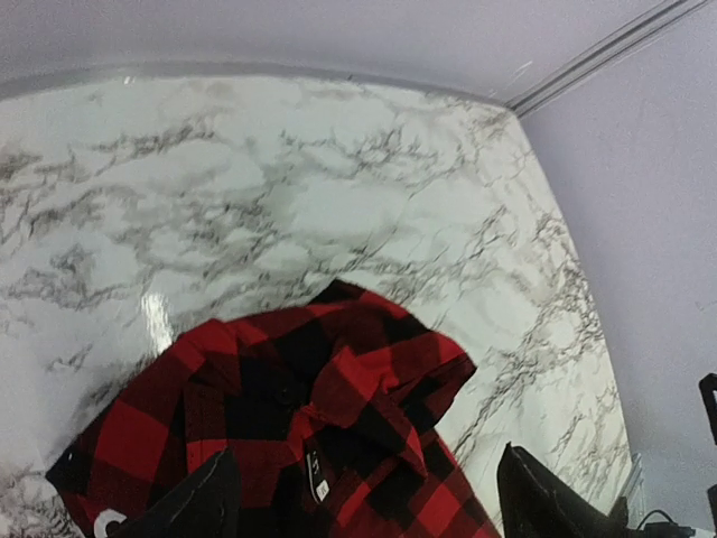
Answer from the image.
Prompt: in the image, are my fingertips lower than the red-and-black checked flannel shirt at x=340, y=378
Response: yes

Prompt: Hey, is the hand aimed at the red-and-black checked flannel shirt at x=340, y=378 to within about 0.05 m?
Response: no

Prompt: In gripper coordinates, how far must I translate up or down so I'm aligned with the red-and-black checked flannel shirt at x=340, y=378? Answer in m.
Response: 0.07 m down

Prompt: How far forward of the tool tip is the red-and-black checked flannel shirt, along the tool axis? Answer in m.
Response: 0.12 m

